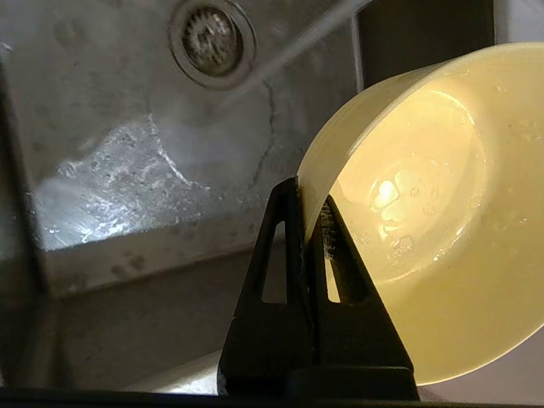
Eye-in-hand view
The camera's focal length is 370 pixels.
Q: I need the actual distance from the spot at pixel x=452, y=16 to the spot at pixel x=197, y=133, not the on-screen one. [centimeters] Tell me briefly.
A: Around 33.7 cm.
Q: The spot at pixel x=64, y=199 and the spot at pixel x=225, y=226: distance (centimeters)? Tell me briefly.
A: Roughly 19.1 cm.
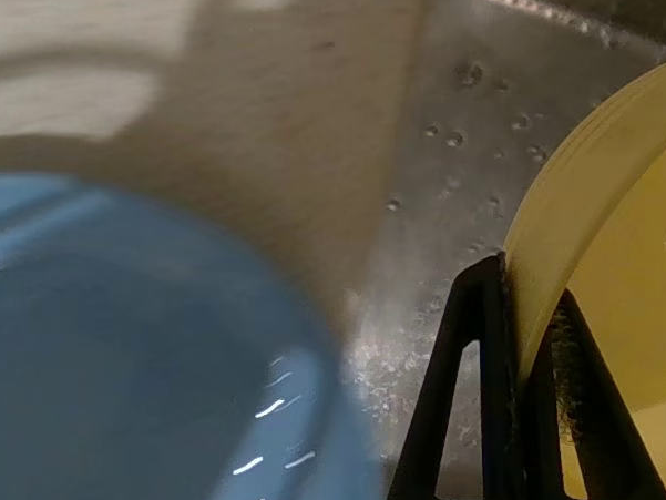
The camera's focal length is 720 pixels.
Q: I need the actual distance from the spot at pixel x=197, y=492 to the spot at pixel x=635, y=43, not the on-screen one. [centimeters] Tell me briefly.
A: Around 41.4 cm.
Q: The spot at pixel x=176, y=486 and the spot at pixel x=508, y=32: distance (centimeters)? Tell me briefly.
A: Roughly 36.0 cm.
